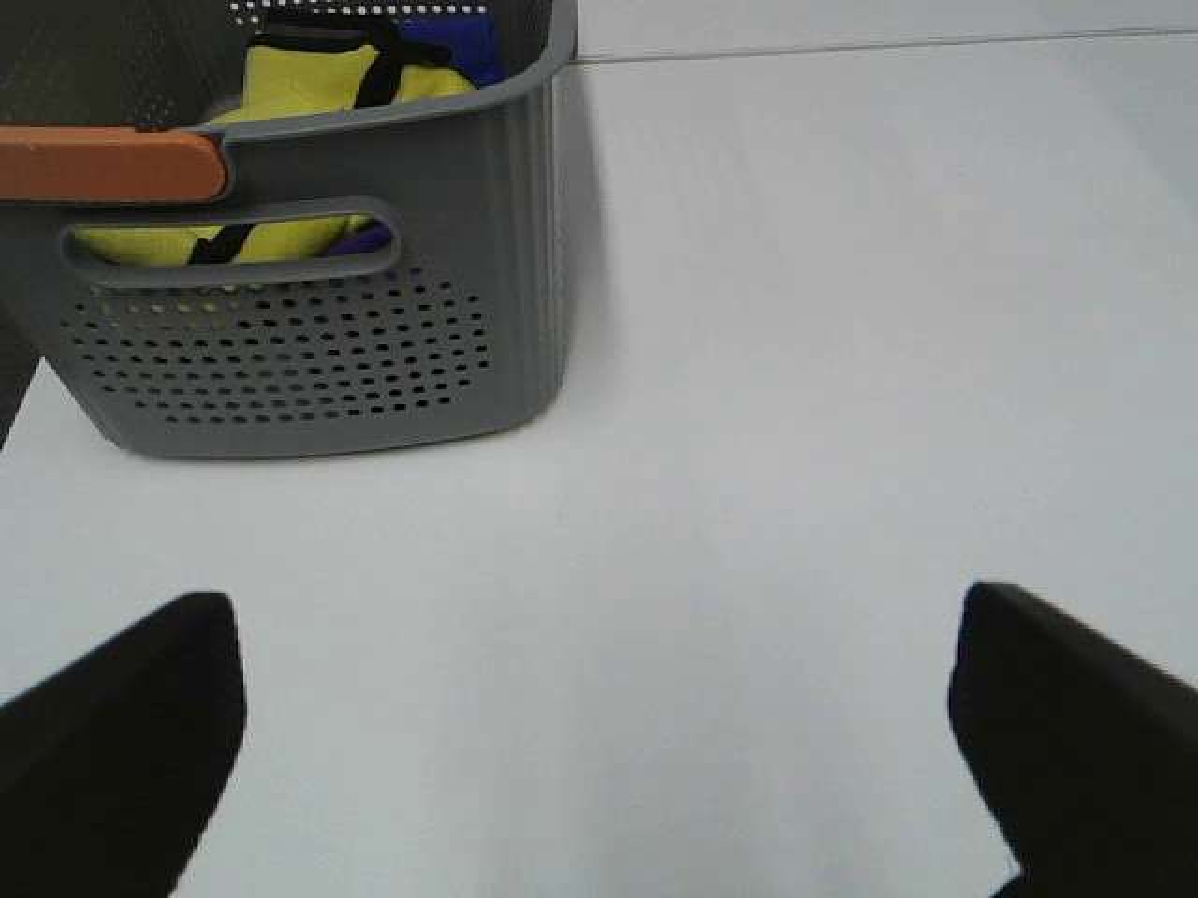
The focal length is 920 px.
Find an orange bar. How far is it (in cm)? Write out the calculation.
Position in the image: (115, 165)
Opposite edges: (112, 203), (113, 129)
Size in pixels = √((113 - 112)² + (203 - 129)²) = 74 px
Real size ≈ 2.3 cm
Distance from the camera = focal length × real size / size in pixels = 920 × 2.3 / 74 = 28.6 cm
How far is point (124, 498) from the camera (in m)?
0.42
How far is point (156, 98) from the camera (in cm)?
55.2
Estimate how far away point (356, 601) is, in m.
0.39
